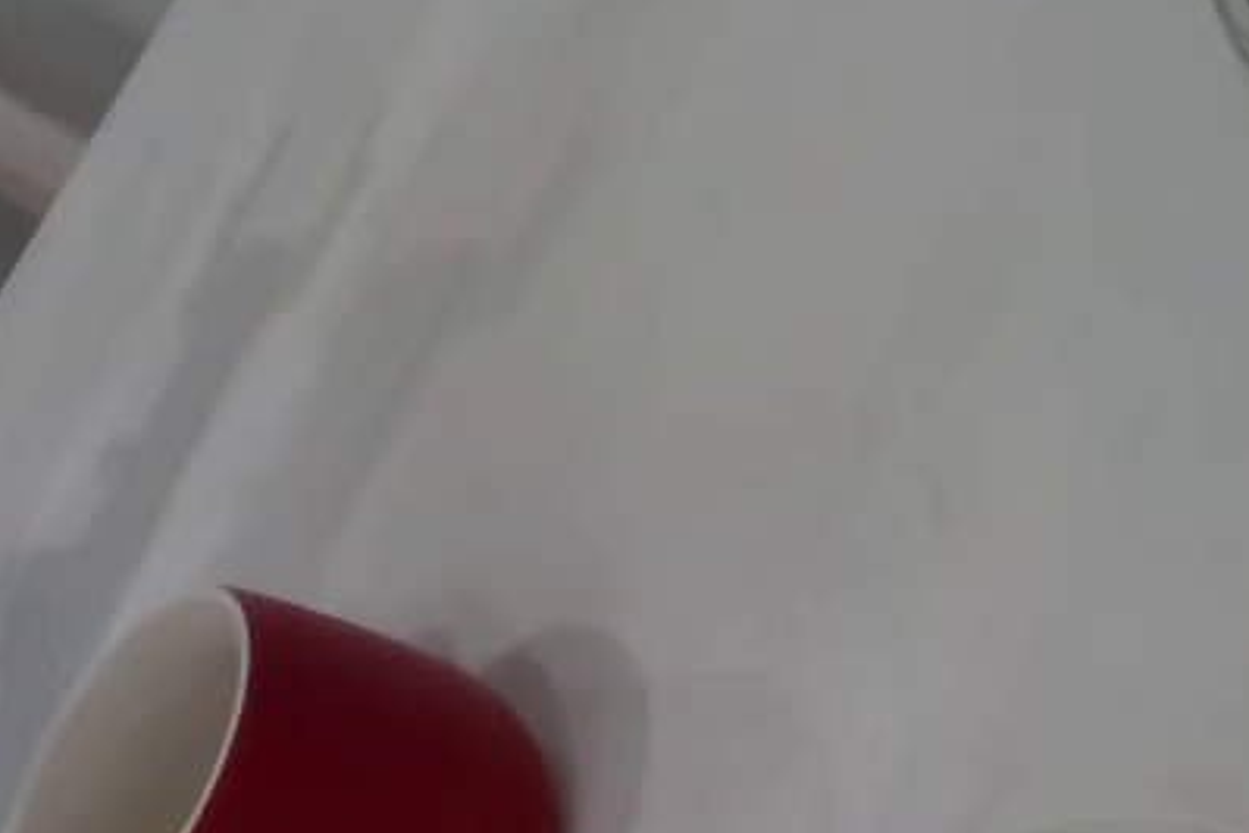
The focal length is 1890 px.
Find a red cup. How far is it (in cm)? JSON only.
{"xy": [283, 812], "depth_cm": 35.1}
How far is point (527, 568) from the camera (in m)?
0.464
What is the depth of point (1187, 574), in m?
0.324
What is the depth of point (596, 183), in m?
0.536
